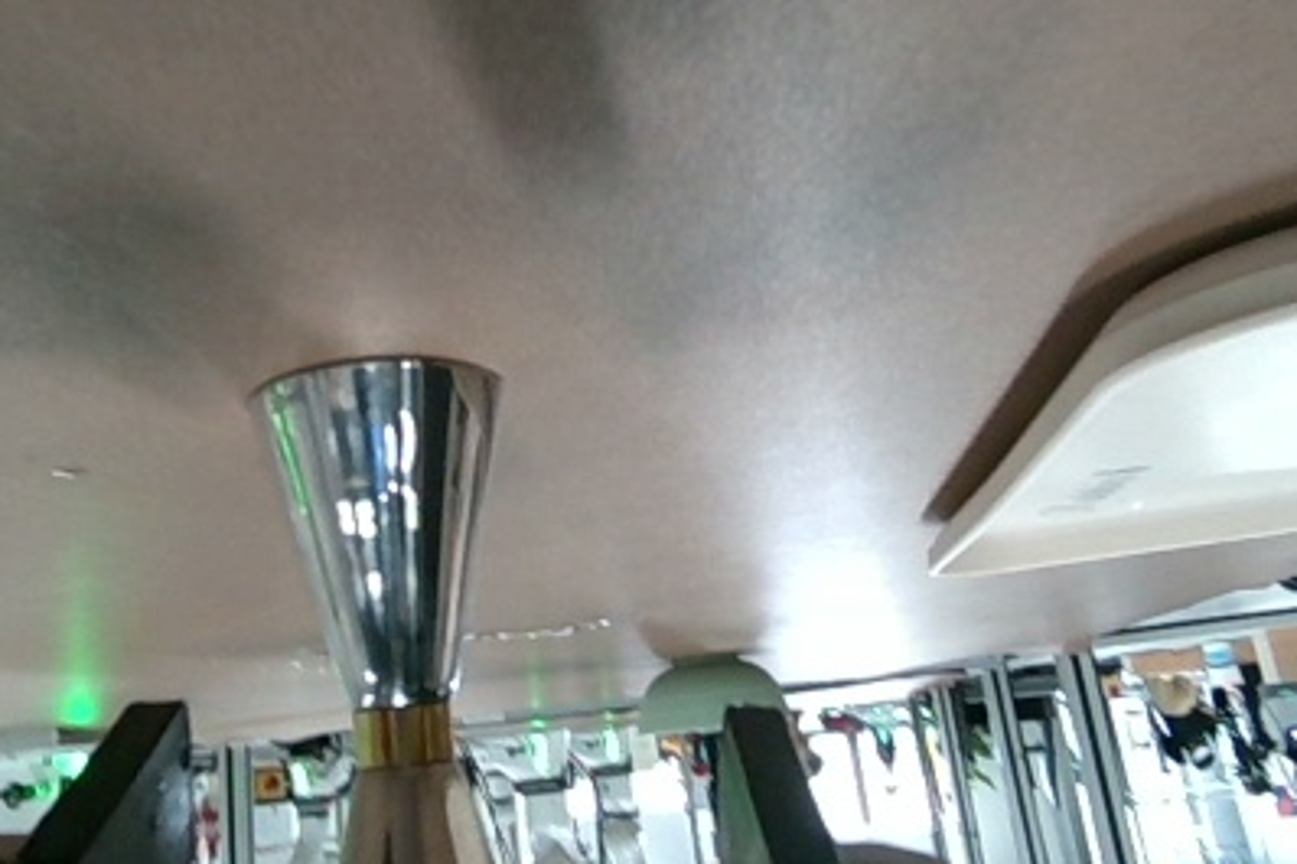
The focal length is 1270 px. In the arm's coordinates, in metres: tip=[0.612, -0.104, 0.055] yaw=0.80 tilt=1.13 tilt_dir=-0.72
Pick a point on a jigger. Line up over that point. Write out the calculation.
Jigger: pixel (386, 608)
Spot straight below the gripper: (410, 398)
Gap right in the picture ≈ -0.008 m
Gap up in the picture ≈ -0.018 m
Picture right, in the arm's axes = (cos(yaw), sin(yaw)) = (cos(0.80), sin(0.80)) = (0.697, 0.717)
Picture up, in the arm's axes = (-sin(yaw), cos(yaw)) = (-0.717, 0.697)
Move = gap right × picture right + gap up × picture up = -0.008 × (0.697, 0.717) + (-0.018) × (-0.717, 0.697) = (0.007, -0.018) m
Goal = tip + move = (0.612, -0.104) + (0.007, -0.018) = (0.619, -0.122) m
Distance to move = √(0.007² + (-0.018)²) = 0.019 m
Already lined up (within 0.02 m)? 0.019 < 0.02, so yes
